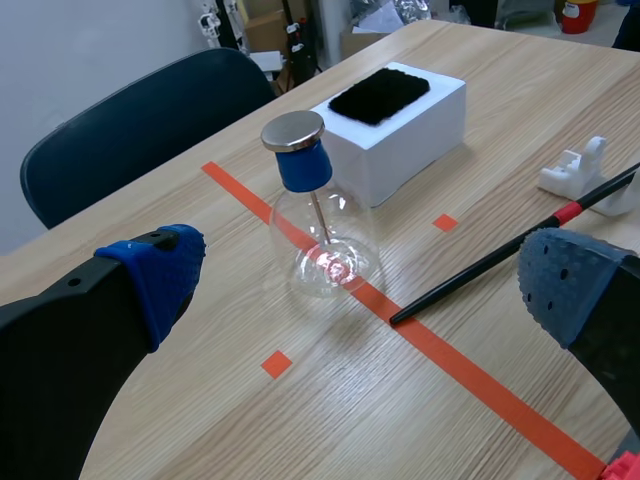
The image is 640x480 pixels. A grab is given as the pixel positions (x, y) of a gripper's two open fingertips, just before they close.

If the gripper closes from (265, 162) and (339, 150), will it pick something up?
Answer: Yes

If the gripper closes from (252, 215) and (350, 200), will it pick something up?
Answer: No

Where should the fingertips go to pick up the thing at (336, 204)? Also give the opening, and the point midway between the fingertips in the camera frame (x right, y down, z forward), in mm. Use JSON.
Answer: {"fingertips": [[259, 167], [345, 152]], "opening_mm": 68, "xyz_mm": [-17, -67, 303]}

